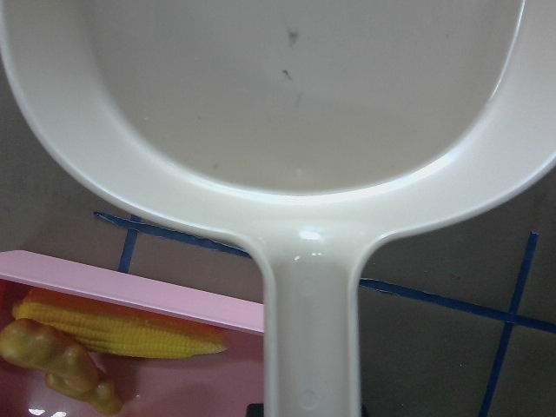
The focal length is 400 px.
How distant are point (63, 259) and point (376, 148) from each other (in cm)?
33.0

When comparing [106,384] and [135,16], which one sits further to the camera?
[106,384]

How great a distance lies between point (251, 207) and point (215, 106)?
52mm

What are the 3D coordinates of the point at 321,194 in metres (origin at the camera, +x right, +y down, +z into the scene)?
(0.019, -0.008, 0.182)

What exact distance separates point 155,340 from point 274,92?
27.2 centimetres

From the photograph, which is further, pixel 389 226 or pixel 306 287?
pixel 389 226

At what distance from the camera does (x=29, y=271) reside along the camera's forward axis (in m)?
0.32

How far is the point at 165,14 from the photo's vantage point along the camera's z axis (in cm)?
18.0

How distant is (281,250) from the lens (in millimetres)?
131

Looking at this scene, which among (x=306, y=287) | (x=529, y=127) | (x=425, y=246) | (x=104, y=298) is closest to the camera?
(x=306, y=287)

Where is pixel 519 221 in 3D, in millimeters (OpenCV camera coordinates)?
(249, 11, 415)

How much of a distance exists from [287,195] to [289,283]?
0.06m

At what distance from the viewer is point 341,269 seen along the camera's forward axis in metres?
0.13

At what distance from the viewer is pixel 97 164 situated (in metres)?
0.15

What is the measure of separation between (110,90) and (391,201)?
13.3 centimetres

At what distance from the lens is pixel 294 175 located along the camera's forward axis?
18.5cm

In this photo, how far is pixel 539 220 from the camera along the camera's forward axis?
16.40 inches

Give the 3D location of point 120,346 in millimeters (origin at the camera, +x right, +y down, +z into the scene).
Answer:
(-142, 121, 362)

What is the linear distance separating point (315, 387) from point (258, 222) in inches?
2.32

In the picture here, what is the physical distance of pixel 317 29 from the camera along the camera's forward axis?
0.18m

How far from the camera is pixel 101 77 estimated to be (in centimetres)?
18.1

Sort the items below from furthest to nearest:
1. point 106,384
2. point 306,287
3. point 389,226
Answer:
point 106,384 → point 389,226 → point 306,287
